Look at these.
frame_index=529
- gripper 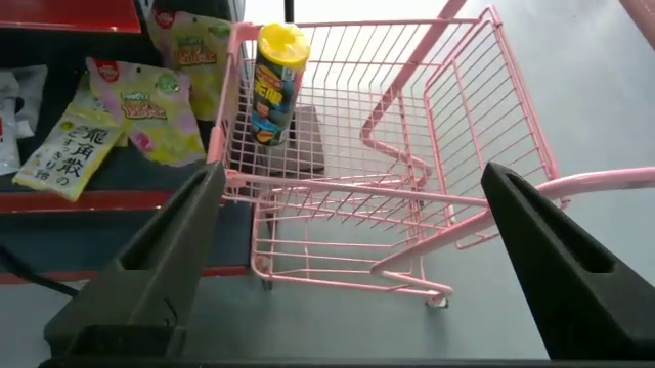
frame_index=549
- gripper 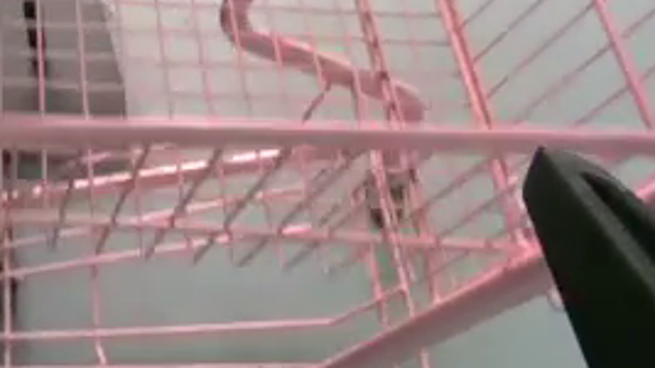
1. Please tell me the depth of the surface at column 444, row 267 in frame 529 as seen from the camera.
118.1 centimeters
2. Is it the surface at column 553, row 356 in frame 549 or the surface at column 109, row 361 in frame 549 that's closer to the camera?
the surface at column 109, row 361 in frame 549
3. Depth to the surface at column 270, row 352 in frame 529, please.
102.2 centimeters
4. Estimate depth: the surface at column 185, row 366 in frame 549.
97.3 centimeters
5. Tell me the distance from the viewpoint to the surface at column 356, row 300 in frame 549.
109.5 centimeters
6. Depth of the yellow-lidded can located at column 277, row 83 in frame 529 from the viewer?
46.2 centimeters
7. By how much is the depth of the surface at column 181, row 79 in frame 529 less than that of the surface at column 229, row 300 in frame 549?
51.4 centimeters
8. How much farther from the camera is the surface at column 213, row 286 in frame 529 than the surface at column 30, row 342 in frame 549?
14.8 centimeters
